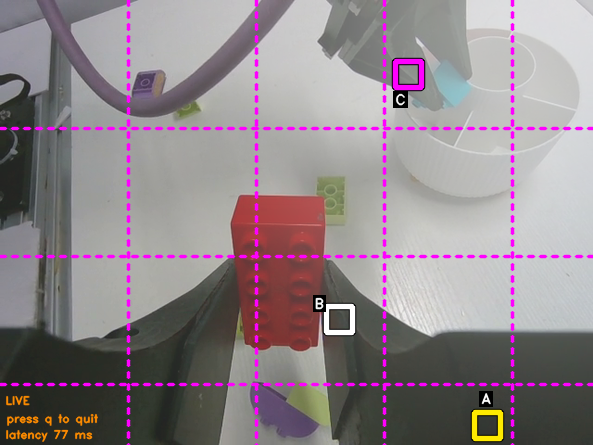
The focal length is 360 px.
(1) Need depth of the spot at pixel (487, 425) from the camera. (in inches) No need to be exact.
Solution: 1 inch
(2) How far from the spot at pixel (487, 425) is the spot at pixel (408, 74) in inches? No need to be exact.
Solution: 10 inches
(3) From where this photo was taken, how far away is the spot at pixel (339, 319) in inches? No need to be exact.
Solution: 4 inches
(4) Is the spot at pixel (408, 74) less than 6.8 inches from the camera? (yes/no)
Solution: no
